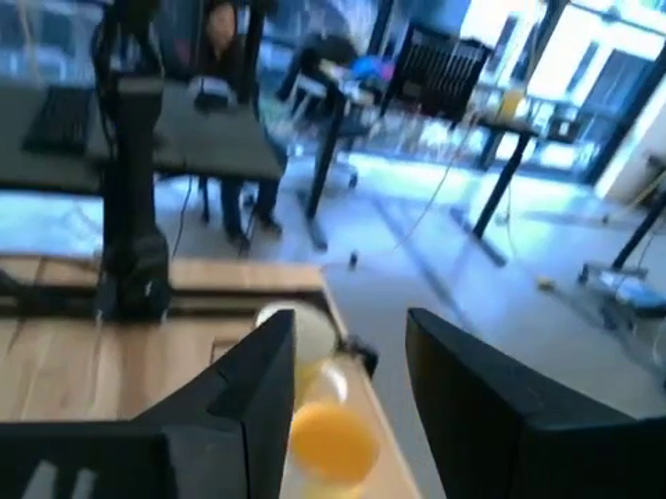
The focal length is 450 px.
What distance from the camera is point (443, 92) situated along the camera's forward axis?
254.5cm

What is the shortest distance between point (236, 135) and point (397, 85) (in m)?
1.414

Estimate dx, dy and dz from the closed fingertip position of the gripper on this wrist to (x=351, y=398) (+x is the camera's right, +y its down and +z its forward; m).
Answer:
(0.019, 0.182, 0.497)

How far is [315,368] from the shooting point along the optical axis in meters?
0.468

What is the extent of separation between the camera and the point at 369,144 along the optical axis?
168.24 inches

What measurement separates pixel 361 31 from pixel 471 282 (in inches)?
90.86

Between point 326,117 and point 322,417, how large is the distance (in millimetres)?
3368

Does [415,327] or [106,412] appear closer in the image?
[415,327]

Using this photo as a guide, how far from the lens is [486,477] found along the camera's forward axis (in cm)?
6.9

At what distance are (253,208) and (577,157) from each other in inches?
156.48

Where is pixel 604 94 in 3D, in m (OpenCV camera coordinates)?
(2.814, -1.610, 4.760)

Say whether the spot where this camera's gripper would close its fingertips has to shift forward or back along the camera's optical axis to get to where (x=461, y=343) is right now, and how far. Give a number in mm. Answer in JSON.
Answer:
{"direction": "back", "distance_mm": 23}

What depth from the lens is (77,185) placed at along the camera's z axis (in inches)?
39.41

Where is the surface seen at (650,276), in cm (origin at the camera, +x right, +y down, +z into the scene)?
(247.2, 21.1, 358.7)

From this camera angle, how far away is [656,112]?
4.721 meters

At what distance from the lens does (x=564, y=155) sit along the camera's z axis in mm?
5092

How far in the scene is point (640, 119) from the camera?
487.7 centimetres

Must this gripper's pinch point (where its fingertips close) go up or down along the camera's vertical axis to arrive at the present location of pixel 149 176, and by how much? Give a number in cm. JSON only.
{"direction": "up", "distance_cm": 13.3}

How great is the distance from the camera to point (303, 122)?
3.684 meters

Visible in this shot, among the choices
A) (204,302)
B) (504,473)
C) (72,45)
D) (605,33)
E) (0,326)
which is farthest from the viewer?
(605,33)

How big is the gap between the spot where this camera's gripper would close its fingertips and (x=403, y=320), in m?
2.413

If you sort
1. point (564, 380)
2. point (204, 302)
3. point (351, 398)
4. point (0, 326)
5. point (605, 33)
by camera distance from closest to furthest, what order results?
point (351, 398)
point (0, 326)
point (204, 302)
point (564, 380)
point (605, 33)

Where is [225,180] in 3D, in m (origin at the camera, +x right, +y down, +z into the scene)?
(-0.269, -0.172, 1.112)

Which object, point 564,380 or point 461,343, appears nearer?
point 461,343

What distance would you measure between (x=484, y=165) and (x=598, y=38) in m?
1.557

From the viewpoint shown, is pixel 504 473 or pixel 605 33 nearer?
pixel 504 473

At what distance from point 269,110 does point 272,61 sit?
0.410 meters
